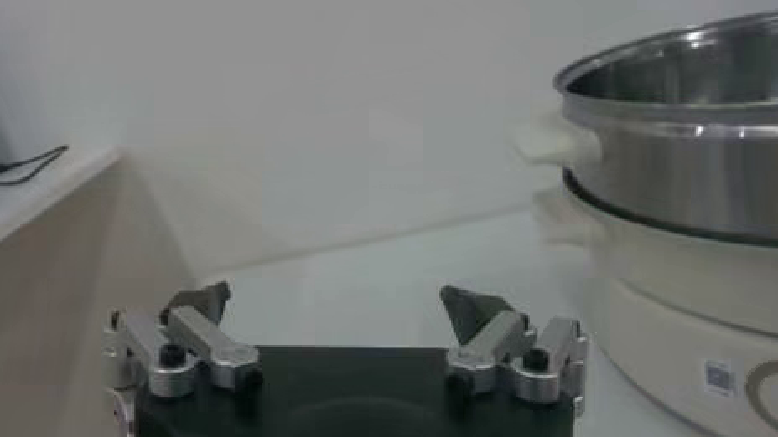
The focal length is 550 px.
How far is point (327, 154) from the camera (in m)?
0.72
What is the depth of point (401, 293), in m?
0.60
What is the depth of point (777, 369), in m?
0.29
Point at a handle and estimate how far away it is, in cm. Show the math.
Position in the image: (552, 141)
Endpoints: (513, 139), (599, 139)
Span in pixels = 599 - 513 = 86 px
Actual span ≈ 5.6 cm
Depth = focal length * actual span / span in pixels = 550 * 5.6 / 86 = 35.8 cm
